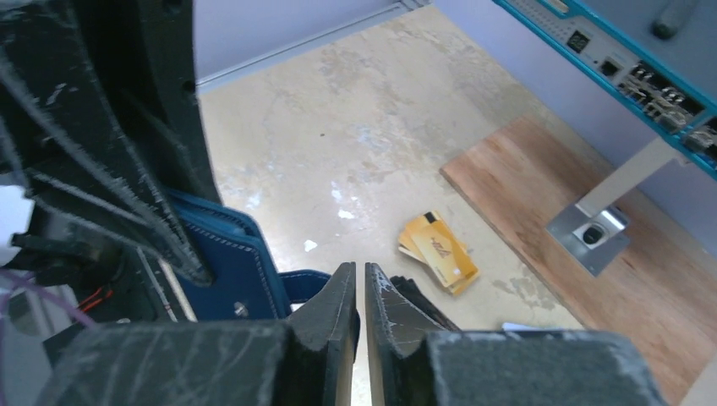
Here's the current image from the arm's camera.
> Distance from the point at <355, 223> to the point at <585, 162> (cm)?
Just about 41.7 cm.
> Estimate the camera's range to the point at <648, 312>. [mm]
About 515 mm from the camera.
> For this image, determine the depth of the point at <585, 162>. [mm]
630 mm or so.
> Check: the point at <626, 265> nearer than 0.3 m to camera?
No
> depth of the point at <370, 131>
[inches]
Maybe 24.6 in.
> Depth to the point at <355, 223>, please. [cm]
The point at <355, 223> sits about 54.4 cm away.
